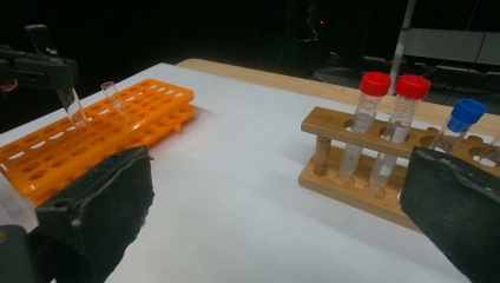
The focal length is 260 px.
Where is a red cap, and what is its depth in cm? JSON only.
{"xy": [375, 81], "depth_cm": 18.9}
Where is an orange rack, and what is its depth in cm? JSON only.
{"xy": [48, 157], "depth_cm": 30.2}
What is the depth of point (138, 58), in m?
1.269
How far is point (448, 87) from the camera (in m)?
1.576
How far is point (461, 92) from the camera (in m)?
1.522
